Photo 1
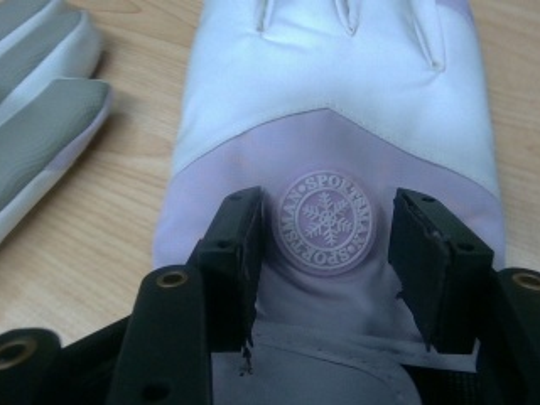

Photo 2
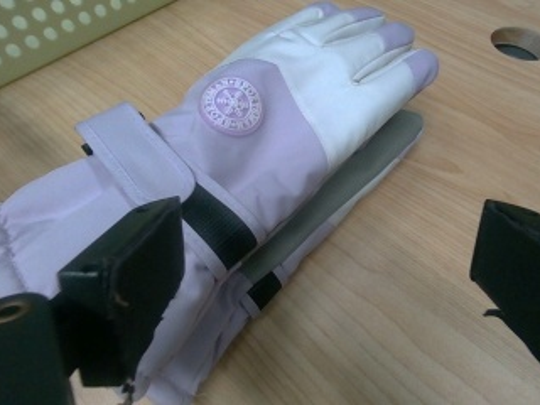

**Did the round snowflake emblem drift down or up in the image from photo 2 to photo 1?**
Down

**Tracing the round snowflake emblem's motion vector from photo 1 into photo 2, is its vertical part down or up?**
Up

